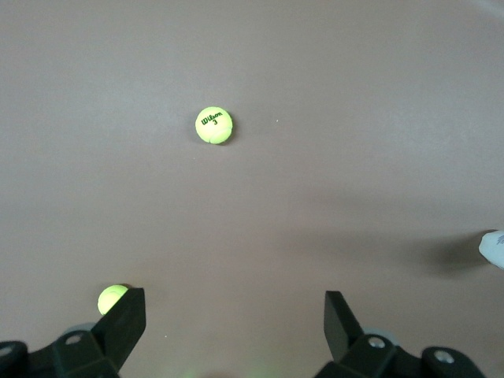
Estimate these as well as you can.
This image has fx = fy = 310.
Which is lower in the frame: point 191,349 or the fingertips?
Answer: point 191,349
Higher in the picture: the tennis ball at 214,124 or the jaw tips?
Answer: the tennis ball at 214,124
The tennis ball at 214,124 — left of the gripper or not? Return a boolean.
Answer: true
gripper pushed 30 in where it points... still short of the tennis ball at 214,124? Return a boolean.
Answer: false
